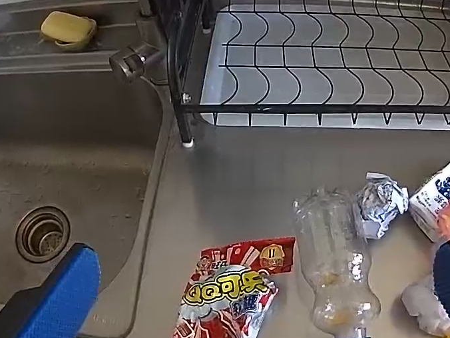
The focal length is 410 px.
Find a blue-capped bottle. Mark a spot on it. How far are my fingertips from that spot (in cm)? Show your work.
Where the fingertips would meet: pixel (268, 237), depth ≈ 13.1 cm
Blue-capped bottle: pixel (333, 253), depth ≈ 33.2 cm
Forward = object depth − fingertip depth = 33.2 − 13.1 = 20.1 cm
Right of the fingertips ≈ 5.5 cm
Down from the fingertips ≈ 6.8 cm
Total distance = √(forward² + right² + down²) = √(20.1² + 5.5² + 6.8²) = 21.9 cm
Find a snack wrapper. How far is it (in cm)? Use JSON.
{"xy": [229, 291], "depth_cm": 32.0}
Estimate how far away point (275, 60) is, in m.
0.504
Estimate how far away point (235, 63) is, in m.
0.501
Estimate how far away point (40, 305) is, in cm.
7.8
